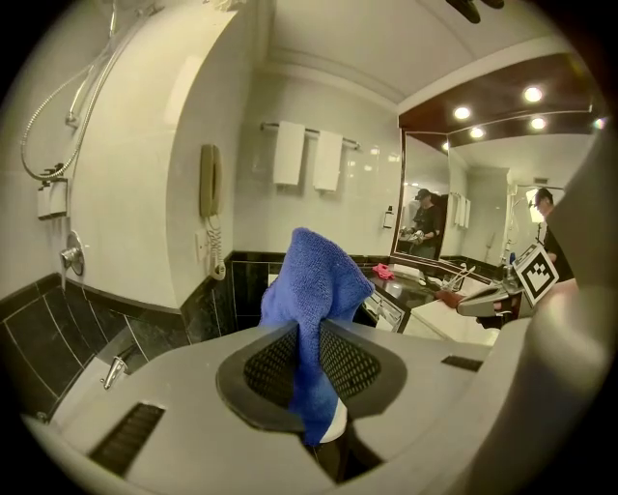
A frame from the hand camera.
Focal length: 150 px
Straight-line distance, the wall handset at (209, 183) to point (234, 284): sixty-eight centimetres.
Going straight from point (199, 223) to point (278, 188) covers fifty-two centimetres.
Comparing how far the wall handset at (209, 183) and point (345, 189) are from the camera, the farther is point (345, 189).
From the viewpoint of this photo, point (220, 194) is forty centimetres away.
